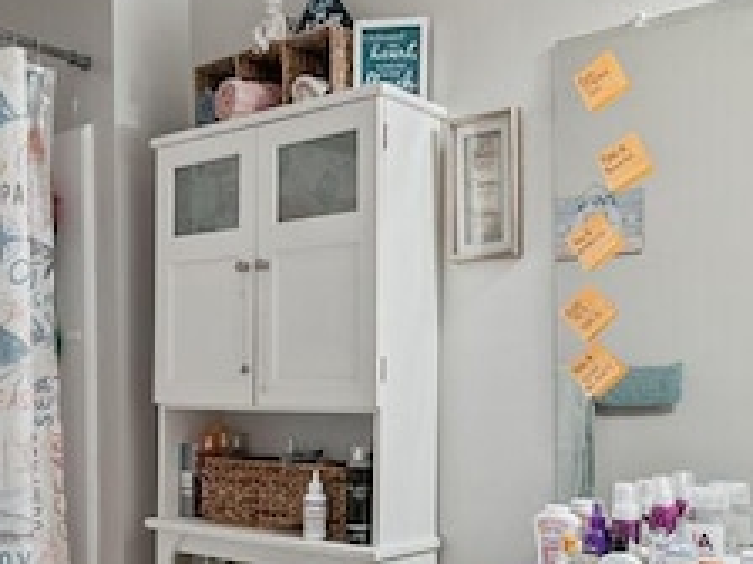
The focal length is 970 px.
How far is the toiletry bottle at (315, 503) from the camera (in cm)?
204.9
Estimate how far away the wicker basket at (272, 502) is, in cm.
219.3
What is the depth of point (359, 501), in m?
2.01
